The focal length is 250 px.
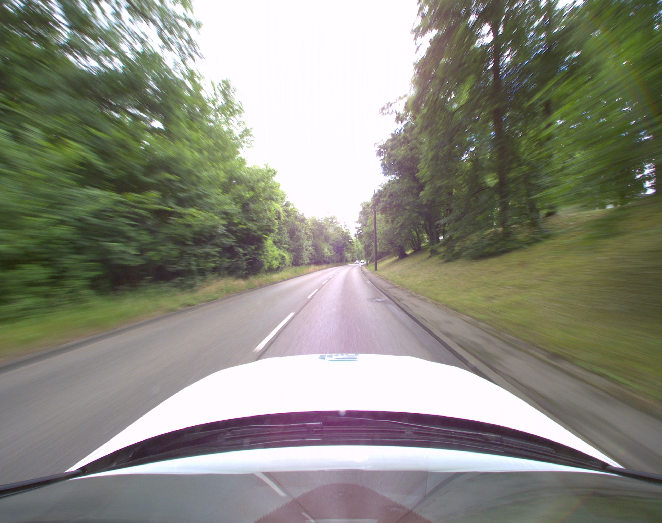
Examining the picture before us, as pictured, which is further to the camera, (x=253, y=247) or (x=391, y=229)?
(x=391, y=229)

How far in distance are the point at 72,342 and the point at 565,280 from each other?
10342mm

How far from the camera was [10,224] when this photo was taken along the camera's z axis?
4.64 meters

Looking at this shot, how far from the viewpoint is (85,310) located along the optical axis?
5.87 meters

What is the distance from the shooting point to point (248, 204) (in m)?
14.6

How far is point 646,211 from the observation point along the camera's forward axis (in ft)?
25.9

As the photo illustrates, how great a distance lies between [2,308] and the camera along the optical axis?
451 centimetres

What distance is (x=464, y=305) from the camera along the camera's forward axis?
264 inches

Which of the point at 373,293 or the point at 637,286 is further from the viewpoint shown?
the point at 373,293

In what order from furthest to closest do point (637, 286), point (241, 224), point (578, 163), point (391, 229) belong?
point (391, 229), point (241, 224), point (637, 286), point (578, 163)

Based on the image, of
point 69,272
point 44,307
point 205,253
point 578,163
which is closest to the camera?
point 578,163

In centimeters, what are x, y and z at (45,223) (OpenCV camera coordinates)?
(-558, -69, 476)

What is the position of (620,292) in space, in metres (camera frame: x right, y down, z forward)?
(5.22, 0.58, 4.54)

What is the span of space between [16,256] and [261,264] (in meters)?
12.6

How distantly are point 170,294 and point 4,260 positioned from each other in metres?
4.36

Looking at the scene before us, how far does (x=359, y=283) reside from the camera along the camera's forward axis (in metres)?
16.5

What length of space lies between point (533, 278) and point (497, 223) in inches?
208

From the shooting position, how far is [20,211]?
4751 mm

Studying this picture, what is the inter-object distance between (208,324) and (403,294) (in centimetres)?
718

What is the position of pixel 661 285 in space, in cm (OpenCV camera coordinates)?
(557, 44, 424)

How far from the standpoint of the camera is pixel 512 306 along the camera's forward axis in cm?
559

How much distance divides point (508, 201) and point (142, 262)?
13.8m

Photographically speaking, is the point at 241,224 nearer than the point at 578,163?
No
